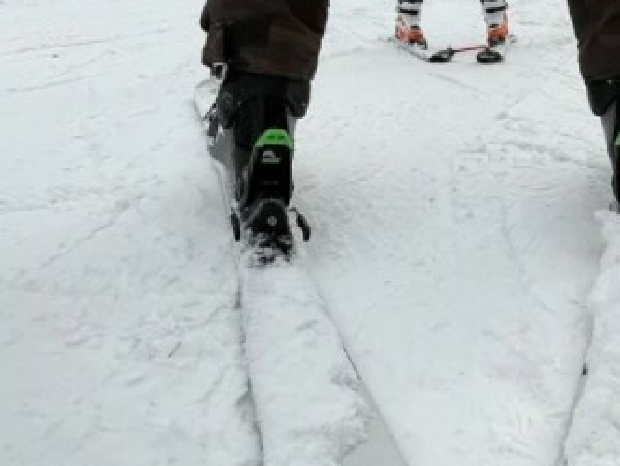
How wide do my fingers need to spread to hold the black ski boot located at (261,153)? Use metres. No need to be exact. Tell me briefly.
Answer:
The black ski boot located at (261,153) is approximately 0.1 m in width.
